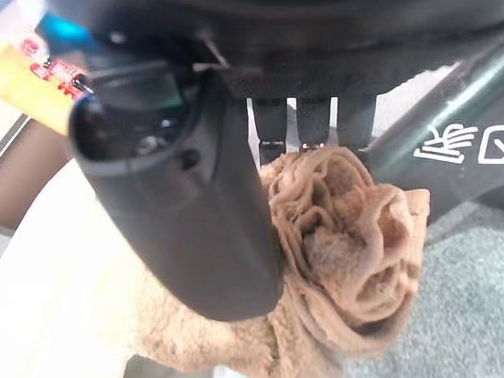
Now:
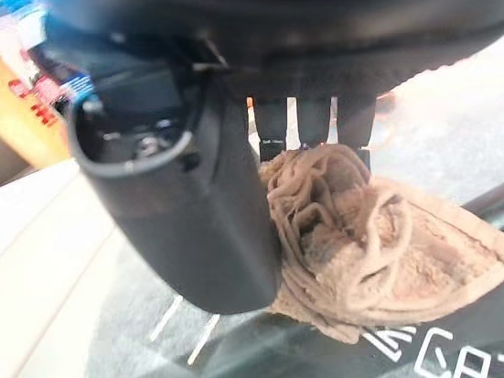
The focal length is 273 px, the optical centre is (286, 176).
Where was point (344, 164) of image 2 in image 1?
moved
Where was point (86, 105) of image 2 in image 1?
on the gripper
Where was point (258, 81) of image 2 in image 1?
on the gripper
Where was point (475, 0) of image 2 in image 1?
on the gripper
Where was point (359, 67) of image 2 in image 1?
on the gripper
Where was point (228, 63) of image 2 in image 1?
on the gripper
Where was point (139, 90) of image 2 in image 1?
on the gripper
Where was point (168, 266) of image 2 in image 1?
on the gripper
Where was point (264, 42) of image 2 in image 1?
on the gripper
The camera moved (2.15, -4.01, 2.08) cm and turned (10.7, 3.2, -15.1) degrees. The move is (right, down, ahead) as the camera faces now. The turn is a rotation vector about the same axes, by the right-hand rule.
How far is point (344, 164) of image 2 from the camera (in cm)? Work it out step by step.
Same point in image 1: it moved, so can't triangulate
Depth ≈ 9.9 cm
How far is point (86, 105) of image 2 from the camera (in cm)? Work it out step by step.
Same point in image 1: it moves with the camera, so can't triangulate
Depth ≈ 5.5 cm
